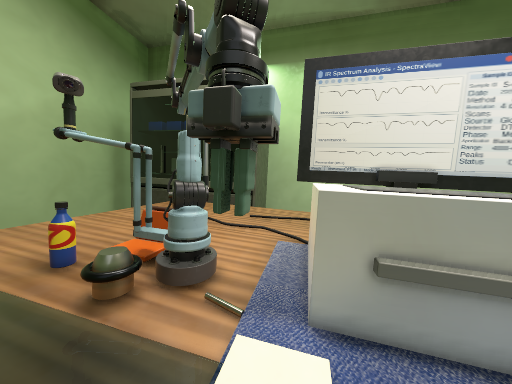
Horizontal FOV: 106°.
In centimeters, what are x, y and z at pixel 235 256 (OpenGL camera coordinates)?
(-7.0, -22.1, -65.5)

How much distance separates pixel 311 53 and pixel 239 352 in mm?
3082

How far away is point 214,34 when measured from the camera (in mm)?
232

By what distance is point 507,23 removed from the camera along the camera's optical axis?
1970 mm

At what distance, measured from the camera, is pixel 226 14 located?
192 mm

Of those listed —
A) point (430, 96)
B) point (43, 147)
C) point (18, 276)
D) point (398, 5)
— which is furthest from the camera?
point (398, 5)

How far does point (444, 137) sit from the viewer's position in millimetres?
812

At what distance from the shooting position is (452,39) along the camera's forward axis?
2095mm

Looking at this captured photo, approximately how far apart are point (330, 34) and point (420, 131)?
2.34m

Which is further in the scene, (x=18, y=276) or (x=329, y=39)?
(x=329, y=39)

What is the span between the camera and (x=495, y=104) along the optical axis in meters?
0.76

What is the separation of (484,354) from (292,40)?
3.17m

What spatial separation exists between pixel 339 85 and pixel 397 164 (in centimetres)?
45.3

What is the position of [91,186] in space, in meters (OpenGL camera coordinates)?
(-2.098, 0.070, -2.439)

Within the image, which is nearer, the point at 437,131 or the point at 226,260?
the point at 226,260

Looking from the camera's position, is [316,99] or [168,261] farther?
[316,99]

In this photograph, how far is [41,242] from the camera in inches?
27.32

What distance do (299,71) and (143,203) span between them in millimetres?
2576

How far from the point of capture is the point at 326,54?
2.43m

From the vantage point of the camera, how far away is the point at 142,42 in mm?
2980

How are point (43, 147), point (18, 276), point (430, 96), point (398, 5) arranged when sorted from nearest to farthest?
point (18, 276), point (430, 96), point (43, 147), point (398, 5)

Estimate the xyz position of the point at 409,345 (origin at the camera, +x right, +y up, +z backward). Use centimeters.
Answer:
(24.9, -24.9, -31.1)

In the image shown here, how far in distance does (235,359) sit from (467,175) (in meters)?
1.10
